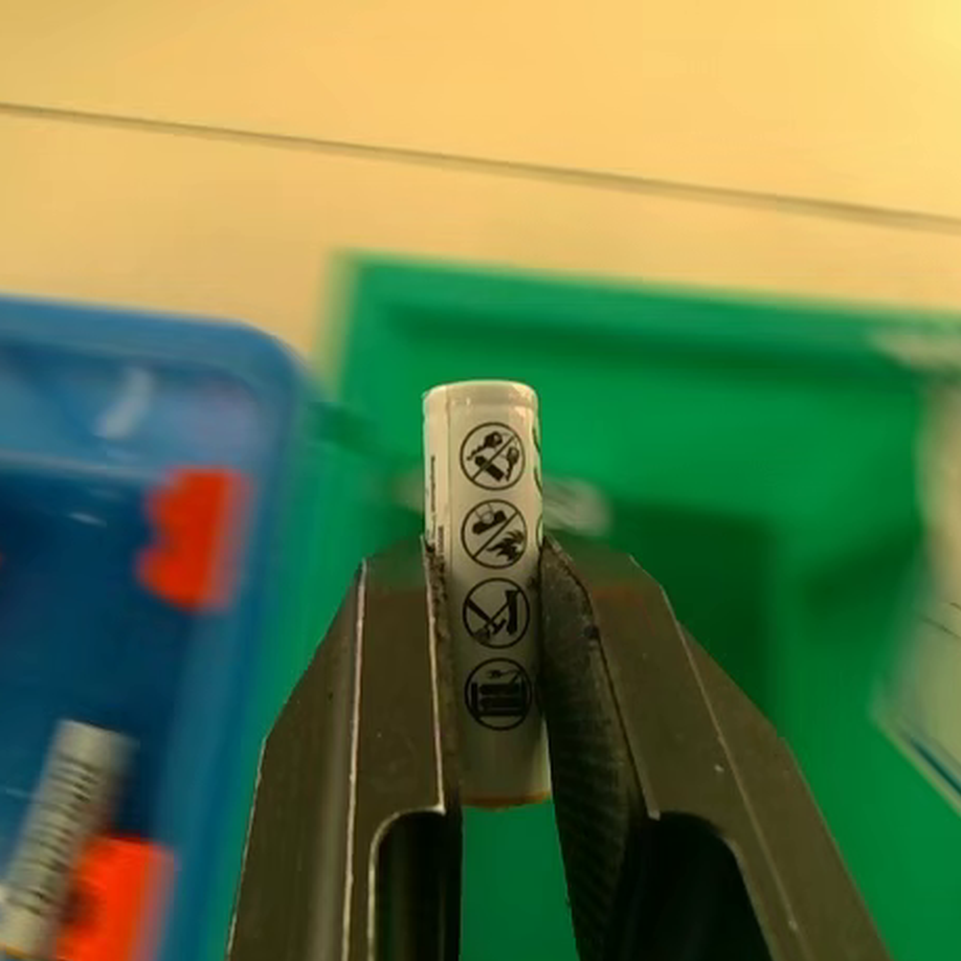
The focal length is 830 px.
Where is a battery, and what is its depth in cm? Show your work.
Position in the image: (484, 472)
Edges: (479, 381), (492, 804)
Span in pixels = √((492 - 479)² + (804 - 381)²) = 423 px
True span ≈ 4.6 cm
Distance from the camera = focal length × true span / span in pixels = 830 × 4.6 / 423 = 9.0 cm
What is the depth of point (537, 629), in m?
0.087
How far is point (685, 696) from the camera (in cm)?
6.3
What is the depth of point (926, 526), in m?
0.152
